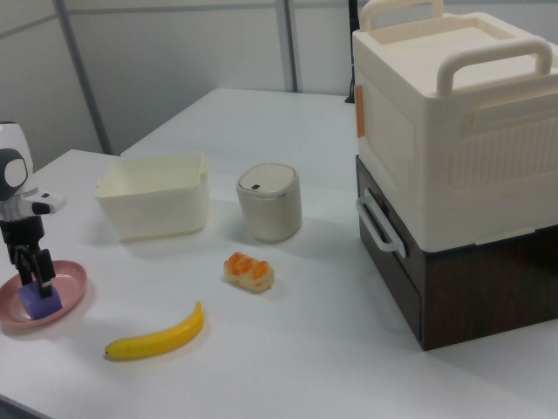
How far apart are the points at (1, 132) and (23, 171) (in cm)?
7.8
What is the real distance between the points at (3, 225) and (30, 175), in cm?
10.7
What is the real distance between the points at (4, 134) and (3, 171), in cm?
9.0
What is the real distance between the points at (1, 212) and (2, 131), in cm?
15.4
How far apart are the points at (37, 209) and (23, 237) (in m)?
0.066
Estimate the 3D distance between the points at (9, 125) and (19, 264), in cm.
30.3
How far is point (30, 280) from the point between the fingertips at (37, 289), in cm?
4.3
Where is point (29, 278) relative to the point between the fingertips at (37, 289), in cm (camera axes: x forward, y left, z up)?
2.7, 2.9, 2.0
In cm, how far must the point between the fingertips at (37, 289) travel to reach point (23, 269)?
5.5
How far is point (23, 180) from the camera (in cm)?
94.9
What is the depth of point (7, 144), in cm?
94.3
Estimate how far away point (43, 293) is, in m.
1.053
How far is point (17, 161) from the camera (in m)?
0.934
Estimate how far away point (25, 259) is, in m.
1.038
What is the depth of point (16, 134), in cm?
96.9
